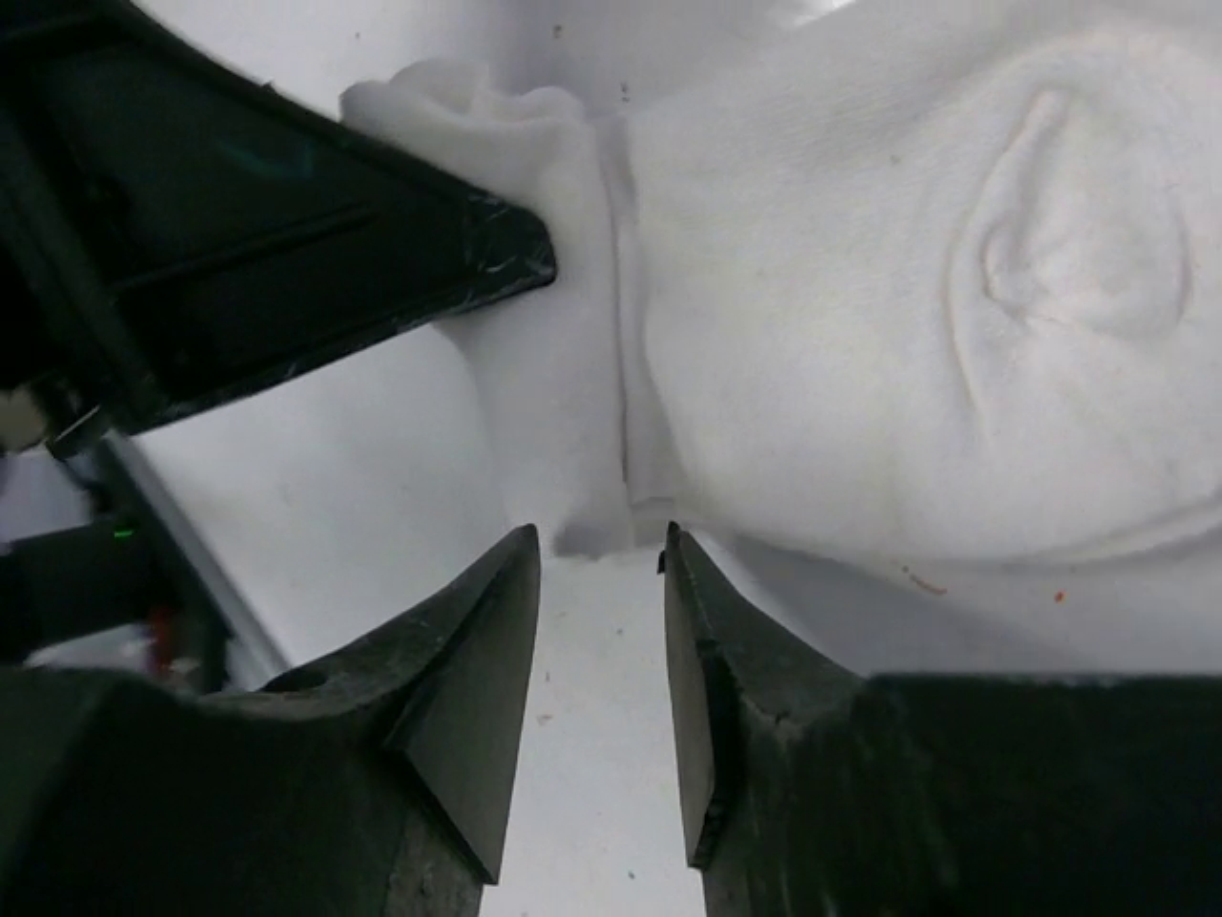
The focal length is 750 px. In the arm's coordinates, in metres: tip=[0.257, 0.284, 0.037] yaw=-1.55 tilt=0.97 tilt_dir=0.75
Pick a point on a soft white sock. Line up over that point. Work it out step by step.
Soft white sock: pixel (541, 352)
Going straight down, the gripper lands at: (682, 520)
Offset right in the image ≈ -0.027 m
Offset up in the image ≈ 0.037 m
Image right, in the arm's axes = (cos(yaw), sin(yaw)) = (cos(-1.55), sin(-1.55)) = (0.021, -1.000)
Image up, in the arm's axes = (-sin(yaw), cos(yaw)) = (1.000, 0.021)
Move = offset right × image right + offset up × image up = -0.027 × (0.021, -1.000) + 0.037 × (1.000, 0.021) = (0.036, 0.028) m
Goal = tip + move = (0.257, 0.284) + (0.036, 0.028) = (0.293, 0.312) m
Distance to move = √(0.036² + 0.028²) = 0.046 m
Already lined up (within 0.02 m)? 0.046 ≥ 0.02, so no
